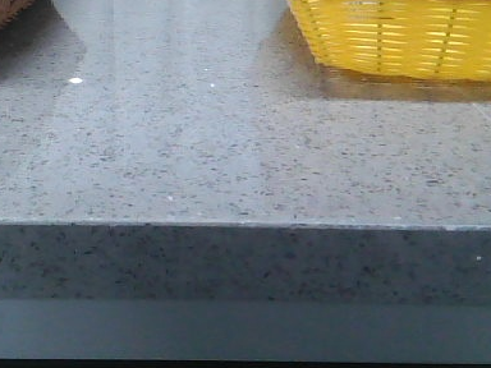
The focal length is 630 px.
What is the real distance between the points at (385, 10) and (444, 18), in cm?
3.2
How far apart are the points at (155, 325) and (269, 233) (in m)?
0.082
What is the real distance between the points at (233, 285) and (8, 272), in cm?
9.4
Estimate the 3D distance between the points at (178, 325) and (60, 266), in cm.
7.0
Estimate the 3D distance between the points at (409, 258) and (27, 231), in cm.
15.5
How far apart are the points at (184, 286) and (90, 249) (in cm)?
4.2
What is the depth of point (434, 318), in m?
0.292
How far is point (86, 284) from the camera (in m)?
0.263
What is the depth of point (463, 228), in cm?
25.0
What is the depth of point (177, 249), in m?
0.256
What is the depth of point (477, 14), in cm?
33.7
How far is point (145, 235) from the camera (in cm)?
25.4
